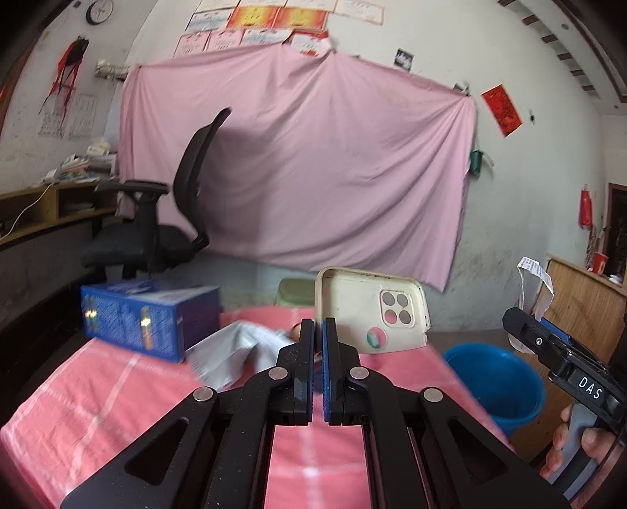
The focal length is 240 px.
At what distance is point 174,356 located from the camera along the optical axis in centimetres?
22.6

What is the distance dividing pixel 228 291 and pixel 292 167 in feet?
2.281

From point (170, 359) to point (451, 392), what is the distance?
0.347 meters

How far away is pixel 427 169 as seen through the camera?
3.376ft

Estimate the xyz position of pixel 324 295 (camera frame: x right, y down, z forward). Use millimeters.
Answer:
(6, 19, 147)

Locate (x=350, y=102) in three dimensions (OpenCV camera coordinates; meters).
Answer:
(0.169, -0.756, 0.930)

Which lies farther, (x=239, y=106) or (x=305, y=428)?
(x=239, y=106)

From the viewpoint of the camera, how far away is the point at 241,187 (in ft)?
3.294

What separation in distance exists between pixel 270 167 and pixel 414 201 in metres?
0.691

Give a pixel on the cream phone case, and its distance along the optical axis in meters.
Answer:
(368,309), 0.148 meters

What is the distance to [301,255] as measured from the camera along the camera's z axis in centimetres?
111.7

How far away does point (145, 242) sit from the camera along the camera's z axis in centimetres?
55.8

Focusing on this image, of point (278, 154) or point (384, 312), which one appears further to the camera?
point (278, 154)

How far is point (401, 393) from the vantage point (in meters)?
0.069

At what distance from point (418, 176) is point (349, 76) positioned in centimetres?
59.8

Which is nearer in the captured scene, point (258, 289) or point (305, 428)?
point (305, 428)

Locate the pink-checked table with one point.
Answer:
(98, 396)

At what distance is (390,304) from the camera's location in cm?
15.5

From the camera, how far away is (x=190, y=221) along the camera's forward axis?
0.705m
